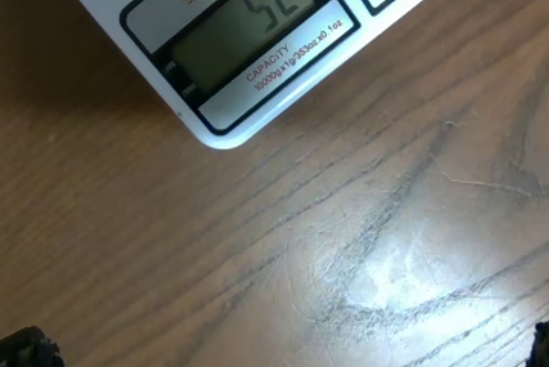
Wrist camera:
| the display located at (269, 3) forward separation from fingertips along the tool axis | 119 mm |
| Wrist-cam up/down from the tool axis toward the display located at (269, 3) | up |
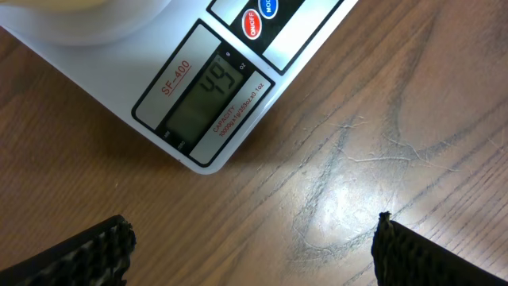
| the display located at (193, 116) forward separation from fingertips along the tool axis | 74 mm |
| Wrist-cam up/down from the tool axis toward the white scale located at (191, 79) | up |
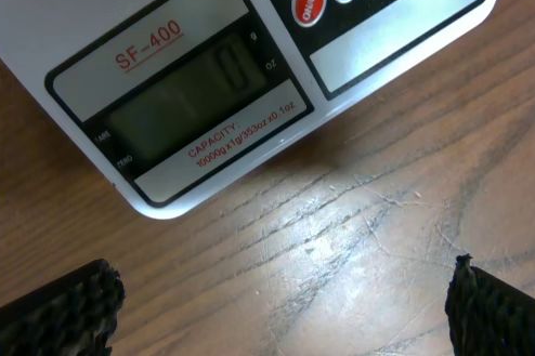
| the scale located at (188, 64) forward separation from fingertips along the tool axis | 45 mm |
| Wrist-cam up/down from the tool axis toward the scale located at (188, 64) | up |
